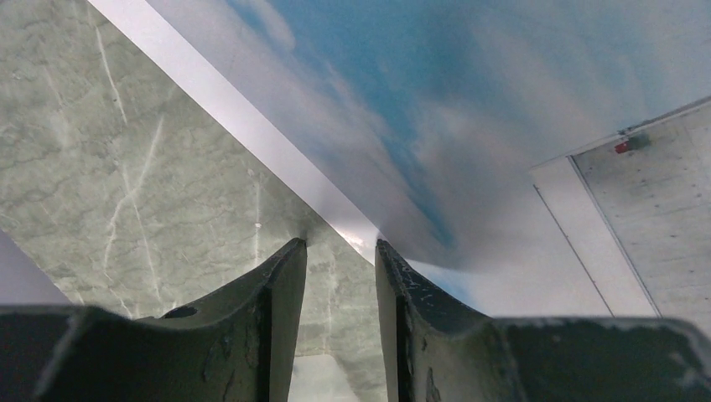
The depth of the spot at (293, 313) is 5 inches.
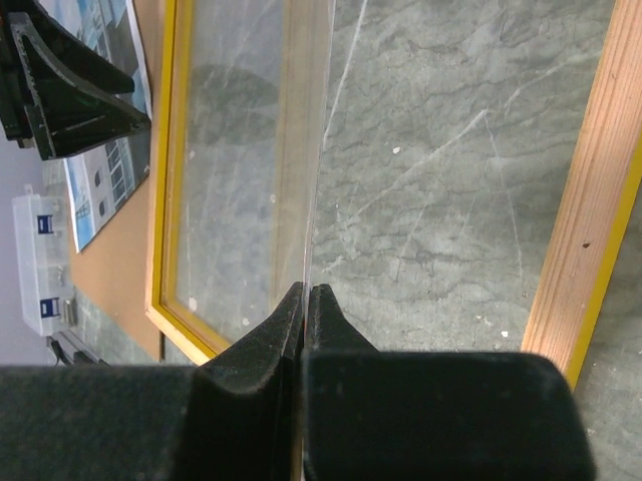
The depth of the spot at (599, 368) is 6 inches.
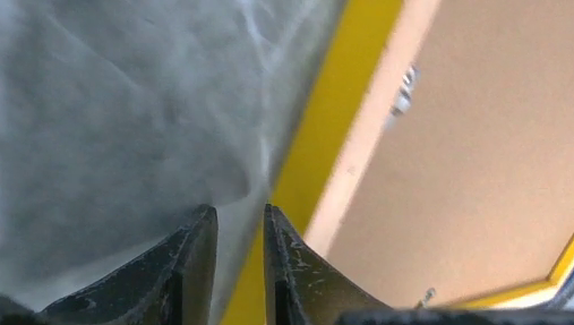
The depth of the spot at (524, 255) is 13 inches.
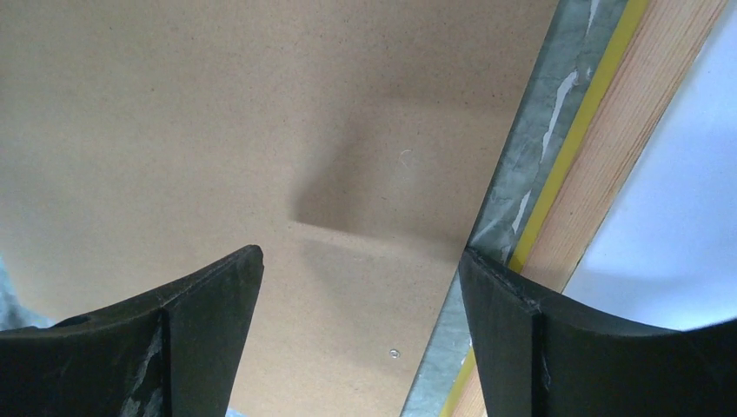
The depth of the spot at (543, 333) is 3 inches.
